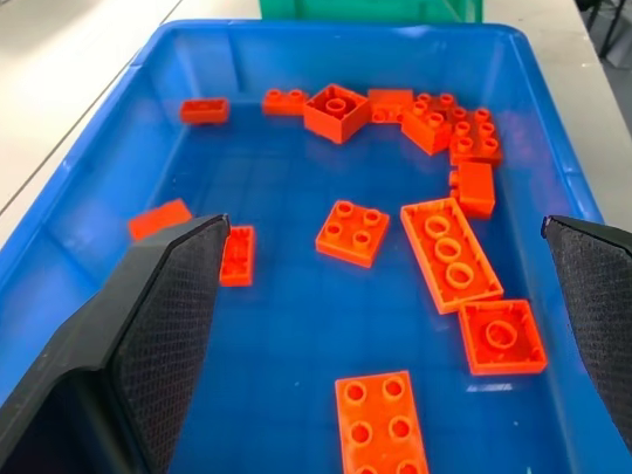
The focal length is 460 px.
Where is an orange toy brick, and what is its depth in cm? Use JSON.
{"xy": [379, 421], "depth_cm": 17.4}
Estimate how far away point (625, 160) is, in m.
0.273
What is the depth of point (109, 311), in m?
0.062
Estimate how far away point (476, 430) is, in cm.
18.2
